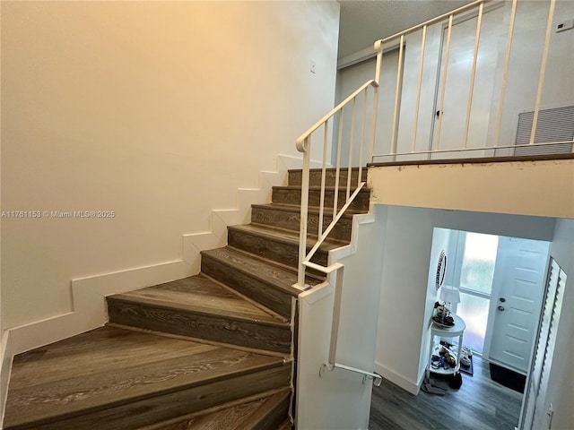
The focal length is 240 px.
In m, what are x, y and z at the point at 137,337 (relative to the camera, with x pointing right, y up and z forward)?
(-0.85, -0.70, 1.34)

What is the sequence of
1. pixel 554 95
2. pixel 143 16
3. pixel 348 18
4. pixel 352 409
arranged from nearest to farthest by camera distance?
pixel 143 16, pixel 352 409, pixel 554 95, pixel 348 18

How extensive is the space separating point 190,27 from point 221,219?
1453 mm

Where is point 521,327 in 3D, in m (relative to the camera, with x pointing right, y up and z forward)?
(3.94, -1.89, 3.96)

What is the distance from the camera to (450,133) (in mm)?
2975

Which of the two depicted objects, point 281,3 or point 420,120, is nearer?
point 281,3

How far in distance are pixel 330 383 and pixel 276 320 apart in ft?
2.15

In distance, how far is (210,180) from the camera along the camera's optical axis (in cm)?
194

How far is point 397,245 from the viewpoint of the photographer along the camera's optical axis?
10.7 feet

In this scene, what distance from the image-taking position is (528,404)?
249 centimetres

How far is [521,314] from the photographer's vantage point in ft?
13.0

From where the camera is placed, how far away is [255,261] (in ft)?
5.63

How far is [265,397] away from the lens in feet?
3.90

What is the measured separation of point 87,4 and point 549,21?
227 cm

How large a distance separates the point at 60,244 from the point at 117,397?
885 millimetres

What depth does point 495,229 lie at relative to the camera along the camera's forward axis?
8.05 ft

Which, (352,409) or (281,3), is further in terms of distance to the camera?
(281,3)

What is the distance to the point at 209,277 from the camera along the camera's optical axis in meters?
1.82

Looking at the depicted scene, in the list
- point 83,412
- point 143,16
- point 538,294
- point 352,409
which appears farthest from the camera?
point 538,294

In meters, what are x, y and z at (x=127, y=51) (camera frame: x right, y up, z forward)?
(-0.97, 1.00, 1.44)

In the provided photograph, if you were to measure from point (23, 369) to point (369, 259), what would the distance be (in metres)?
1.96

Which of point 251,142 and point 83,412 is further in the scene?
point 251,142

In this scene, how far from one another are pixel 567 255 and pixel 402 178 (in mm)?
1383
